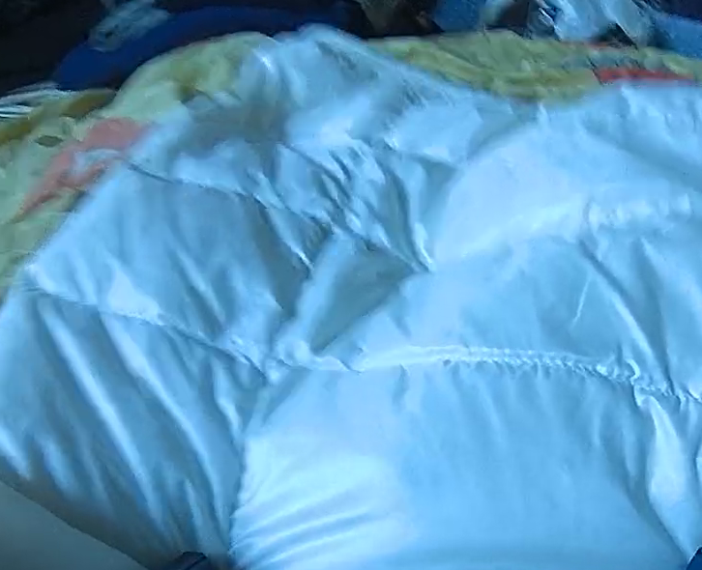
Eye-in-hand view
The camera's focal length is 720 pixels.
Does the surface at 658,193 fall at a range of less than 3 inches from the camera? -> No.
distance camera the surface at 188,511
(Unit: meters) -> 0.148
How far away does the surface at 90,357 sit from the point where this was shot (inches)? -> 6.8
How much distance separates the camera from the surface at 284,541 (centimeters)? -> 14.0
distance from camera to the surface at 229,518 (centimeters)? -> 14.8
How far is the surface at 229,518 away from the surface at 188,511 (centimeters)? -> 0.9
